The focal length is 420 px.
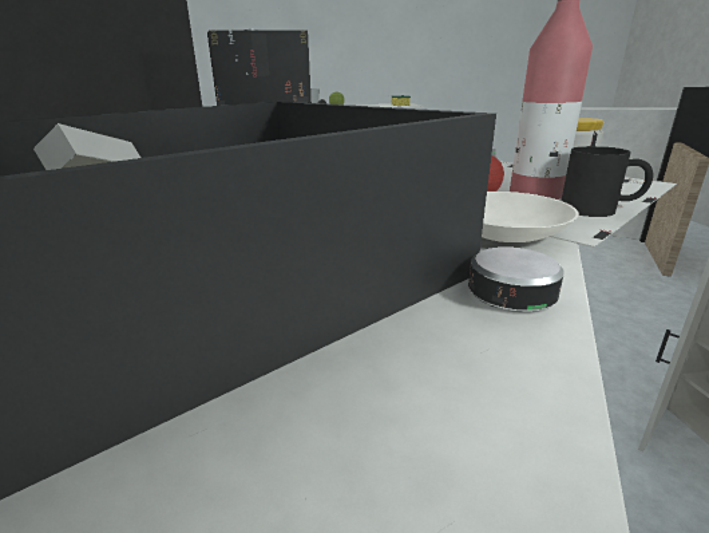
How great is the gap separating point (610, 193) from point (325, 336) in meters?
0.514

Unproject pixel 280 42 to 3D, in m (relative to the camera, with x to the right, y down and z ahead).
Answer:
(-0.147, -0.444, 0.827)

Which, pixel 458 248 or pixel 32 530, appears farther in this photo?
pixel 458 248

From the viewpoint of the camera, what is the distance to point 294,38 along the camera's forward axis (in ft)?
2.734

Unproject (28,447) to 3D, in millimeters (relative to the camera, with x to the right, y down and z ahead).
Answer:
(-181, 100, 227)

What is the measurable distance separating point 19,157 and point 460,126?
0.501 m

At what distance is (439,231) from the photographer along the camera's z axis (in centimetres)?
40.8

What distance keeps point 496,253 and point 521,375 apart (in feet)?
0.509

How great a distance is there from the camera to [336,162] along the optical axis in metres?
0.303

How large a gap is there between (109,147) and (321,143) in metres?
0.207

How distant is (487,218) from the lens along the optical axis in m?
0.634

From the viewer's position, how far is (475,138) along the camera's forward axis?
0.399 metres

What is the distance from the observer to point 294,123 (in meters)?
0.649

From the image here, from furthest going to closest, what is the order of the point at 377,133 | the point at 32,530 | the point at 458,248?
1. the point at 458,248
2. the point at 377,133
3. the point at 32,530

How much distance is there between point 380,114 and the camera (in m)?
0.506

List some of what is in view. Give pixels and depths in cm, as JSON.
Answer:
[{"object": "can", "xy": [515, 279], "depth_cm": 39.1}, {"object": "bowl", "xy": [525, 216], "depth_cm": 62.6}, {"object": "bottle", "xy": [551, 99], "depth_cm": 66.6}, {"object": "mug", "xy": [601, 180], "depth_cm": 62.6}]

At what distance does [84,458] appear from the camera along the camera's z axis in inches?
9.83
